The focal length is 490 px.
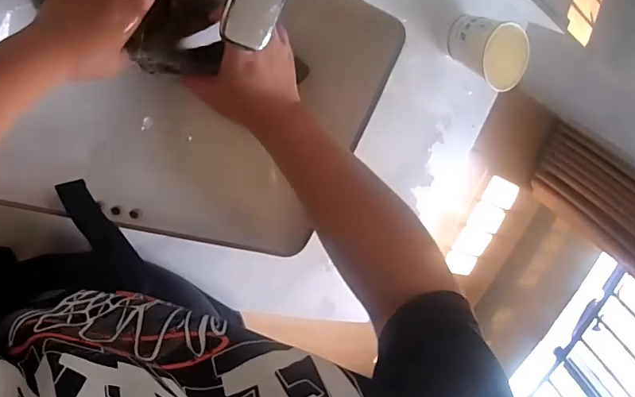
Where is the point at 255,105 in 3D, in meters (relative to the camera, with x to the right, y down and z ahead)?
(-0.055, -0.086, 0.448)

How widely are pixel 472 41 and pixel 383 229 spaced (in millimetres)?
221

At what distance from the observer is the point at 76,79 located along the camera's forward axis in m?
0.370

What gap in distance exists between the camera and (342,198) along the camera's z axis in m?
0.419

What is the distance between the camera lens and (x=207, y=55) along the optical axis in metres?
0.426

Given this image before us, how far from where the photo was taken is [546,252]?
2293 mm

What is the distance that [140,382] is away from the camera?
225 mm

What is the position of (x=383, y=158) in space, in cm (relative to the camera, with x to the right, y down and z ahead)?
(7.8, -4.6, 56.9)

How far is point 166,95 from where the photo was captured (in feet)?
1.814

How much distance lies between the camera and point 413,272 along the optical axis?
0.396 metres

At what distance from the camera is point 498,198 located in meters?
2.008

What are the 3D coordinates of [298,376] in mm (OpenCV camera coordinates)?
(-7, 104, 276)

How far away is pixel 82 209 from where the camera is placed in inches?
16.48
